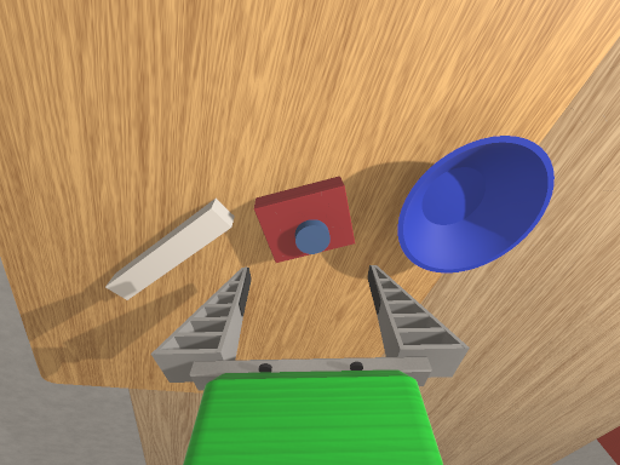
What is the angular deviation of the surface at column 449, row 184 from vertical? Around 90 degrees.
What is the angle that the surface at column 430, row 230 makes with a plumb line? Around 48 degrees.
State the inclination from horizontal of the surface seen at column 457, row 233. Around 43 degrees.
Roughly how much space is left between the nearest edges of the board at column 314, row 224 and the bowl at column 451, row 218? Around 3 cm.
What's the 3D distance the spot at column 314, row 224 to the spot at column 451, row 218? Around 12 cm.
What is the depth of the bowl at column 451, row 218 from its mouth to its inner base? Around 3 cm.
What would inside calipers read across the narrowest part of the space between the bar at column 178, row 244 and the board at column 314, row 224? Around 2 cm.
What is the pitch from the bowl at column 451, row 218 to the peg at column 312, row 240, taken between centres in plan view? Around 11 cm.
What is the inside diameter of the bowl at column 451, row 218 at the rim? Around 10 cm.
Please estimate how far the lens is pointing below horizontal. Around 56 degrees.
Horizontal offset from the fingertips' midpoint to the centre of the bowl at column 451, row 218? Around 12 cm.
